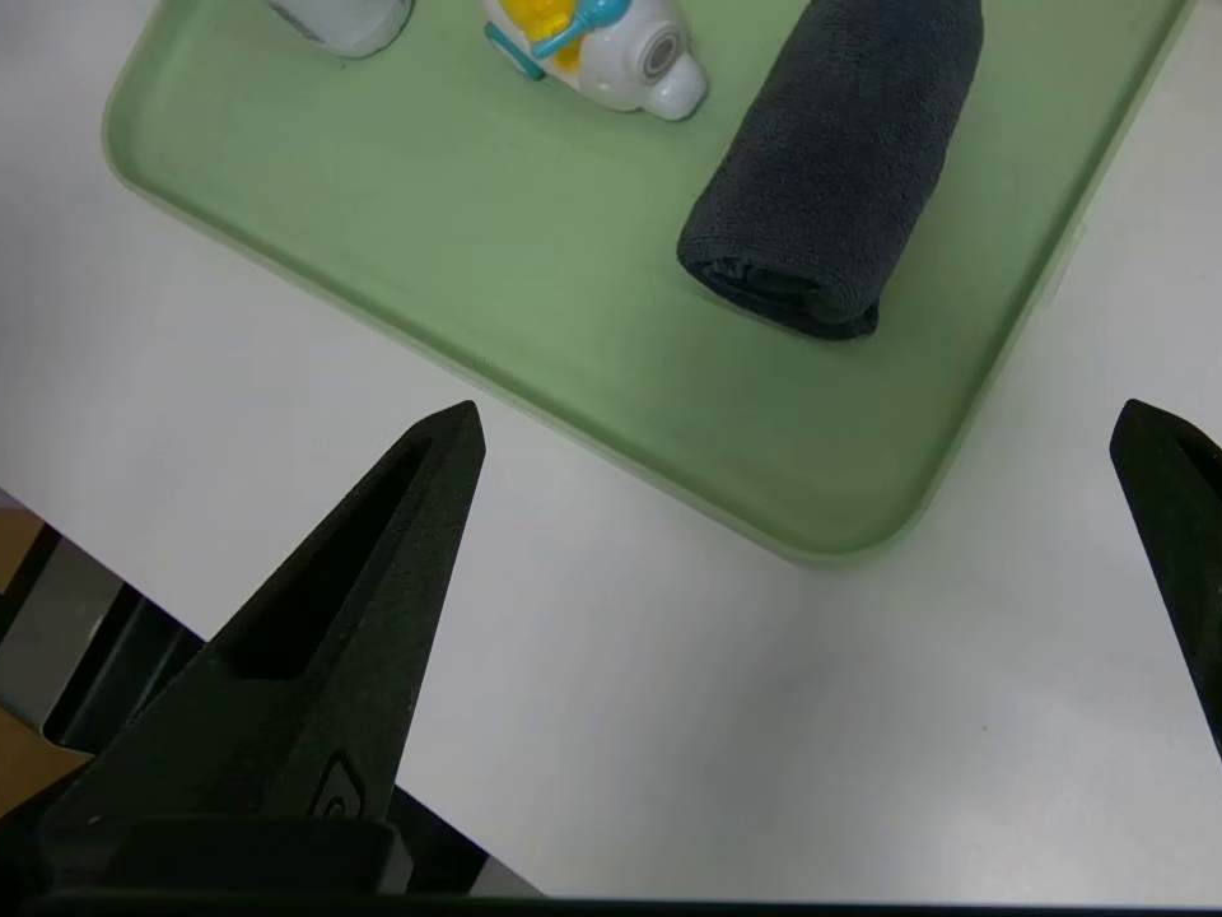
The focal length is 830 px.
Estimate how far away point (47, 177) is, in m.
0.369
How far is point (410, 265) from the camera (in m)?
0.320
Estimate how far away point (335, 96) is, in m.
0.338
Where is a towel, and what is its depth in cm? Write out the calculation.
Location: (810, 205)
Edge pixels: (750, 107), (935, 185)
Size in pixels = √((935 - 750)² + (185 - 107)²) = 201 px
Real size ≈ 6.1 cm
Depth = focal length · real size / size in pixels = 830 · 6.1 / 201 = 25.2 cm
